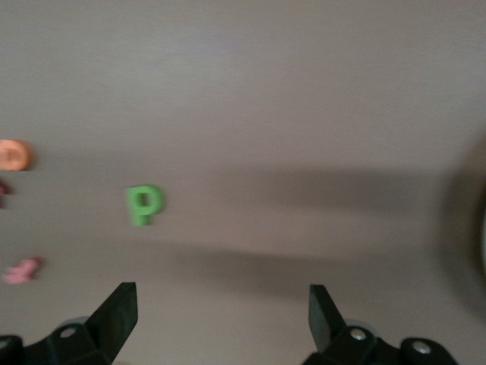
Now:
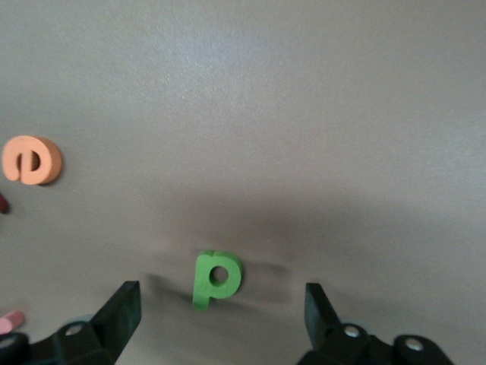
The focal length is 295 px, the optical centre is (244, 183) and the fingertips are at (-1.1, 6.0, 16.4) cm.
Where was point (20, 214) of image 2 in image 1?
[18, 191]
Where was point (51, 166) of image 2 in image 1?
[24, 155]
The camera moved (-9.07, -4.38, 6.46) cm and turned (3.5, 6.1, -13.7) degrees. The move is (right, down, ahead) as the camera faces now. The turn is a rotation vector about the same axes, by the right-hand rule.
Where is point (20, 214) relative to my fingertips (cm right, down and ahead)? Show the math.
Same point in image 1: (18, 191)
Lens distortion: small
Corrected for the turn = (18, 191) rotated by (-3.5, -6.1, 13.7) degrees = (-33, 148)
Shift in y = 148 − 214 = -66 px
Pixels from centre = 148 − 183 = -35 px
Depth = (focal length × move down − pixels from centre × move ahead) / shift = (295 × (-4.38) − (-35) × 6.46) / (-66) = (-1292.1 − (-226.1)) / (-66) = -1066 / (-66) = 16.2 cm
Right of the camera ≈ -12.5 cm
Down from the camera ≈ 1.7 cm
From the fingertips = (right, down, depth) − fingertips = (-12.5, 1.7, 16.2) − (-1.1, 6.0, 16.4) = (-11.4, -4.3, -0.2) cm
Between the fingers? no
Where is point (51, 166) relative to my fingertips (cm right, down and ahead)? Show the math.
Same point in image 1: (24, 155)
Lens distortion: small
Corrected for the turn = (24, 155) rotated by (-3.5, -6.1, 13.7) degrees = (-14, 112)
Shift in x = -14 − 51 = -65 px
Pixels from centre = -14 − 244 = -258 px
Depth = (focal length × move right − pixels from centre × move ahead) / shift = (295 × (-9.07) − (-258) × 6.46) / (-65) = (-2675.65 − (-1666.68)) / (-65) = -1008.97 / (-65) = 15.5 cm
Right of the camera ≈ -10.3 cm
Down from the camera ≈ -0.9 cm
From the fingertips = (right, down, depth) − fingertips = (-10.3, -0.9, 15.5) − (-1.1, 6.0, 16.4) = (-9.2, -6.9, -0.9) cm
Between the fingers? no
